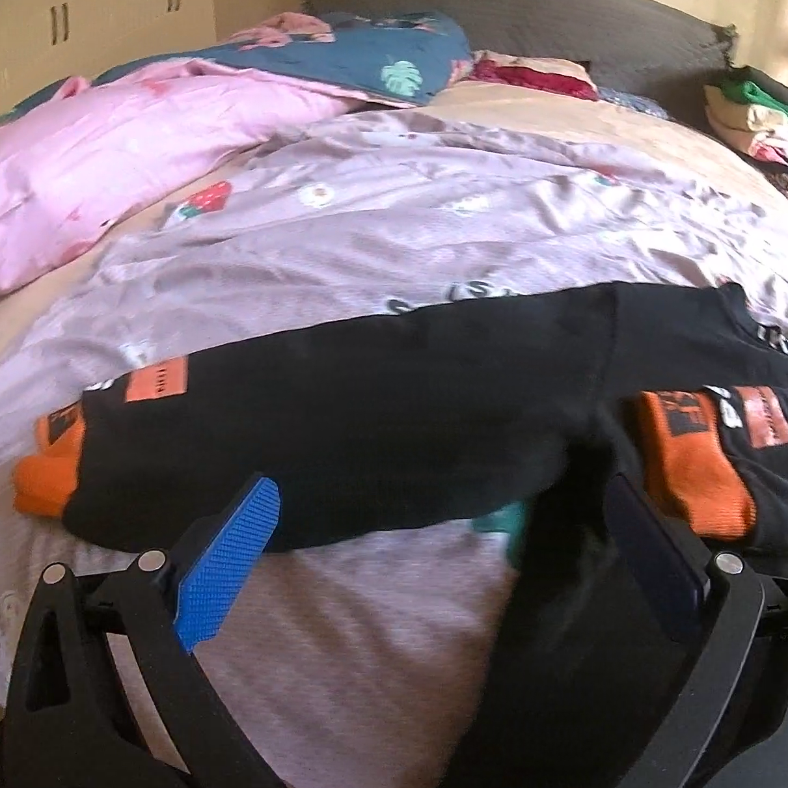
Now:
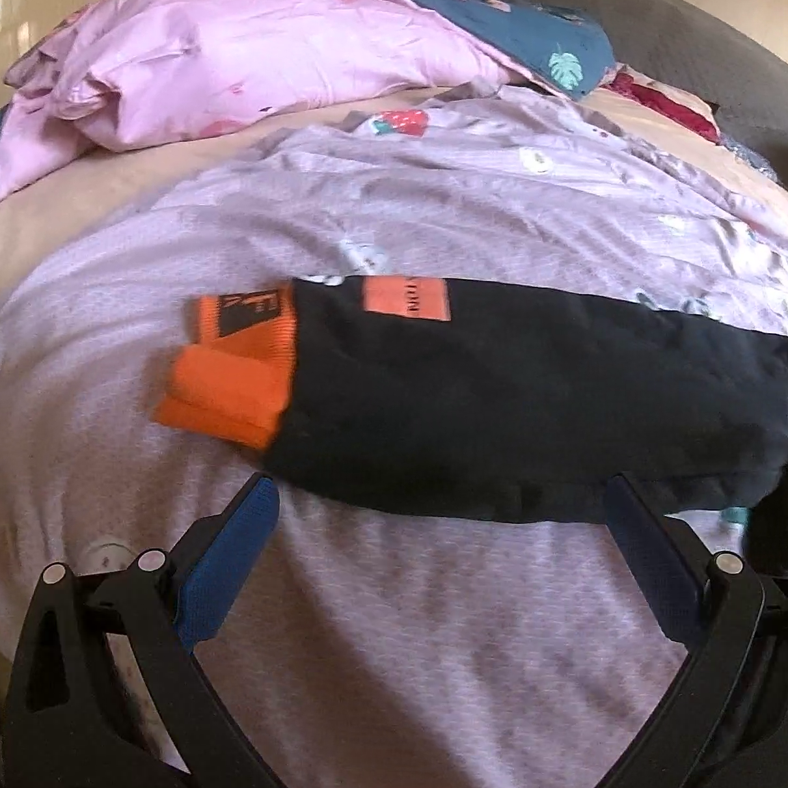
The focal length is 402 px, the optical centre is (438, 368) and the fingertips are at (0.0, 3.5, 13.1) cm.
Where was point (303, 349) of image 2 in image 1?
[87, 444]
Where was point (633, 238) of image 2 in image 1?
[403, 241]
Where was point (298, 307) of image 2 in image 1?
[85, 412]
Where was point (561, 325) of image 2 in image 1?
[280, 364]
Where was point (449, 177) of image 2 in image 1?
[224, 248]
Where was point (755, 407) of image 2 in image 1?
[524, 384]
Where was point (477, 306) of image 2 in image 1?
[210, 371]
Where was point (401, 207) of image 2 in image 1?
[178, 293]
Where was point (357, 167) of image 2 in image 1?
[157, 264]
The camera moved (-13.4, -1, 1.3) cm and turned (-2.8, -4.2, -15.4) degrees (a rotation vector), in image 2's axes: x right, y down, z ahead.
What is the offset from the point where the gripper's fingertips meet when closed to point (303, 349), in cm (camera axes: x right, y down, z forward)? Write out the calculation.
In image 1: (87, 444)
Lens distortion: too large to triangulate
Estimated depth ≈ 16.0 cm
Right of the camera ≈ -5.6 cm
Down from the camera ≈ -0.8 cm
Offset = (right, down, depth) - fingertips = (-5.6, -0.8, 16.0) - (0.0, 3.5, 13.1) = (-5.6, -4.3, 2.9) cm
Is that point where the fingertips would close? no
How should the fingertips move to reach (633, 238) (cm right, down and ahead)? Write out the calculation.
In image 1: (403, 241)
Lens distortion: too large to triangulate
Estimated depth ≈ 28.6 cm
Right of the camera ≈ 15.8 cm
Down from the camera ≈ -10.5 cm
Offset = (right, down, depth) - fingertips = (15.8, -10.5, 28.6) - (0.0, 3.5, 13.1) = (15.8, -14.0, 15.5) cm
Is that point where the fingertips would close? no
